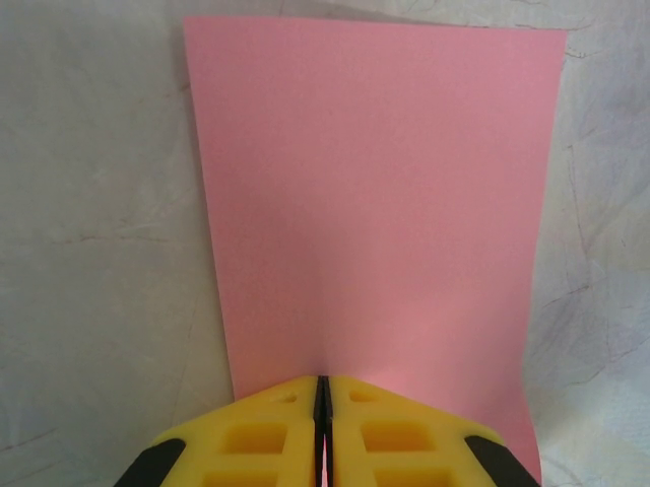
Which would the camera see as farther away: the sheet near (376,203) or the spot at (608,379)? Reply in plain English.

The spot at (608,379), I'd say.

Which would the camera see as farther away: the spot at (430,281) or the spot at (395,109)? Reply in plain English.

The spot at (430,281), I'd say.

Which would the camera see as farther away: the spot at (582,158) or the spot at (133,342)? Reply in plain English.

The spot at (582,158), I'd say.

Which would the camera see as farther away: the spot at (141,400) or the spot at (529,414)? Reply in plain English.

The spot at (529,414), I'd say.

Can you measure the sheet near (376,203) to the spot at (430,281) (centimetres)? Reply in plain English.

They're about 2.9 cm apart.

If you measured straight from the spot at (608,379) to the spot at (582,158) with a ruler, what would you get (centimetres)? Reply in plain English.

It's about 11.9 cm.

